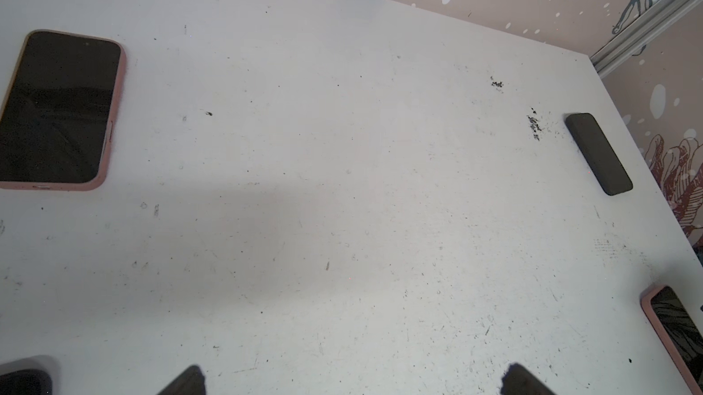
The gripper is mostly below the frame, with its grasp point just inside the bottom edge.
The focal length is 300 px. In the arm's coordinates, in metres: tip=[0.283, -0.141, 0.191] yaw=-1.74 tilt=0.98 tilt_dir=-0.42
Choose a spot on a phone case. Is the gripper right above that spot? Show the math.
Phone case: at (70, 187)
Going straight down, the gripper lands at: (274, 375)
Gap right in the picture ≈ -0.174 m
Gap up in the picture ≈ 0.128 m
Picture right, in the arm's axes = (cos(yaw), sin(yaw)) = (cos(-1.74), sin(-1.74)) = (-0.168, -0.986)
Picture up, in the arm's axes = (-sin(yaw), cos(yaw)) = (0.986, -0.168)
Move = gap right × picture right + gap up × picture up = -0.174 × (-0.168, -0.986) + 0.128 × (0.986, -0.168) = (0.155, 0.150) m
Goal = tip + move = (0.283, -0.141) + (0.155, 0.150) = (0.438, 0.009) m
Length of the move = √(0.155² + 0.150²) = 0.216 m
Lined up (within 0.02 m)? 0.216 ≥ 0.02, so no
